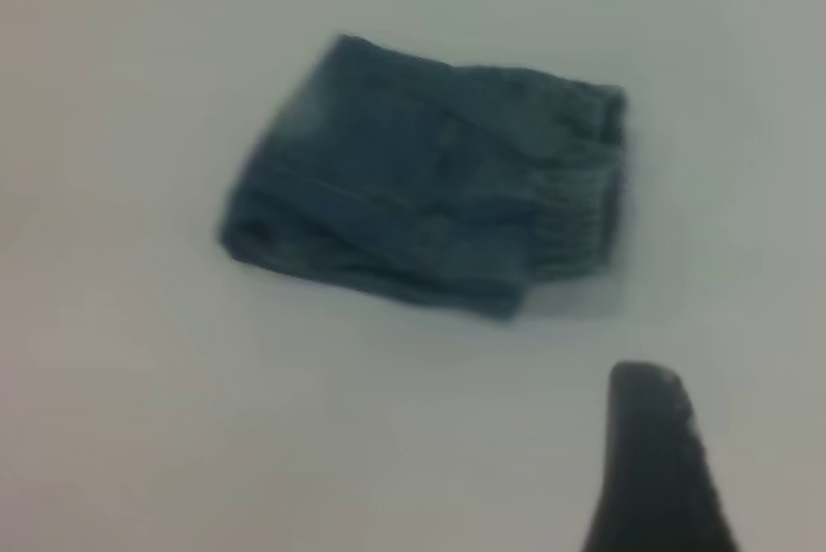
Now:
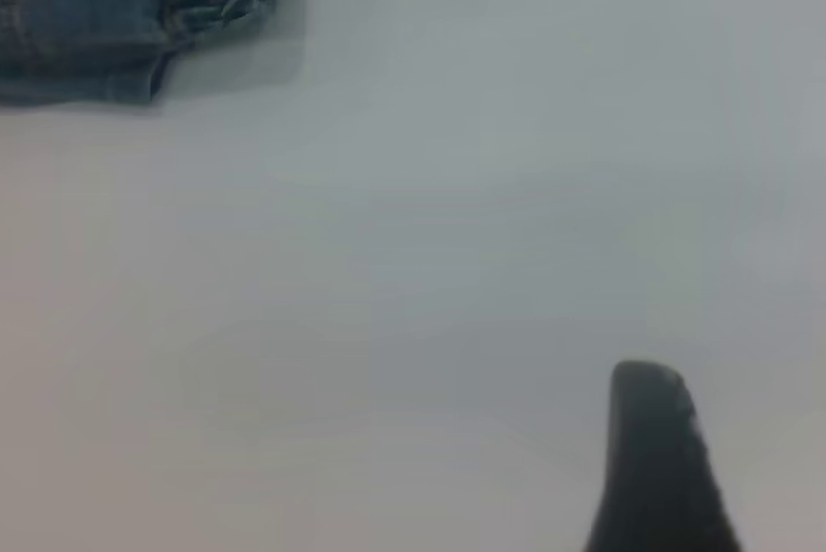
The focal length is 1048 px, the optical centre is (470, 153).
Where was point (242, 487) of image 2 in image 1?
out of view
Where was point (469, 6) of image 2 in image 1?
[764, 274]
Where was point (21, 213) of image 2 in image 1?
[409, 389]
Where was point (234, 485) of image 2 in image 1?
out of view
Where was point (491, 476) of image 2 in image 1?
out of view
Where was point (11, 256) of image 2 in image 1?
[400, 422]
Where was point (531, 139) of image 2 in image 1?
[804, 402]
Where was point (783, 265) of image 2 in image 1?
out of view
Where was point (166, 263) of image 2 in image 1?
[508, 451]
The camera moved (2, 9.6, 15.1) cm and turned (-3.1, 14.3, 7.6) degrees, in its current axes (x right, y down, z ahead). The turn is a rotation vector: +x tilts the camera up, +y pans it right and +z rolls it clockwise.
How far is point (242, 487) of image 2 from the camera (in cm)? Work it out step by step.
Same point in image 1: out of view, so can't triangulate
Estimated depth: about 40.3 cm
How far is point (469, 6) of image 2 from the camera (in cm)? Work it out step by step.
Same point in image 1: (764, 274)
Lens distortion: small
Corrected for the turn = (764, 274) rotated by (3.1, -14.3, -7.6) degrees = (504, 192)
Parallax in y = 192 - 6 = 186 px
Pixels from centre = 192 - 153 = 39 px
Depth = (focal length * move down - pixels from centre * move ahead) / parallax = (1048 * 9.6 - 39 * 15.1) / 186 = (10060.8 - 588.9) / 186 = 9471.9 / 186 = 50.9 cm
